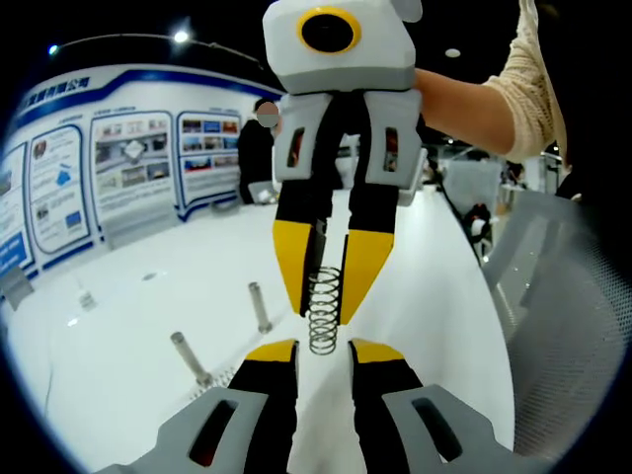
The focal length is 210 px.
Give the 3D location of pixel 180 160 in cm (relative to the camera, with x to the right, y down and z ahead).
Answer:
(-144.9, -85.3, 170.5)

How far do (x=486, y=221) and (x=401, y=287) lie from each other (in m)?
0.847

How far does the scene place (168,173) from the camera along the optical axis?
1.615 meters

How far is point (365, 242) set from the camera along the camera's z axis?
0.287 ft

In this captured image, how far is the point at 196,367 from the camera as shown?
0.417 feet

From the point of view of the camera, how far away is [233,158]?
231.5 cm

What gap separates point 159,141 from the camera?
1.440 m

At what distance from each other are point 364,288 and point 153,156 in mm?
2271

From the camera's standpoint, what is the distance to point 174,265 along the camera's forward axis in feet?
1.312

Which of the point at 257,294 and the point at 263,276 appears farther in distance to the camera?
the point at 263,276

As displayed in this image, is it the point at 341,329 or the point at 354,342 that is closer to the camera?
the point at 354,342

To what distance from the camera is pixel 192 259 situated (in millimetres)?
429

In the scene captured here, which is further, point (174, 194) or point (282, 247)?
point (174, 194)

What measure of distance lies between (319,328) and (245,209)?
3.595ft

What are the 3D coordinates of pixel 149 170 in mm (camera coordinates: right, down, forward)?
(-1624, -690, 1423)

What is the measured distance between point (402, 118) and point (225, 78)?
9.854 ft

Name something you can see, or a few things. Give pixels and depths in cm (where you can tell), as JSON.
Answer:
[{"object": "metal pin", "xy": [259, 307], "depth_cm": 19.8}, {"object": "spring", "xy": [325, 301]}]

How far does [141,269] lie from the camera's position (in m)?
0.383
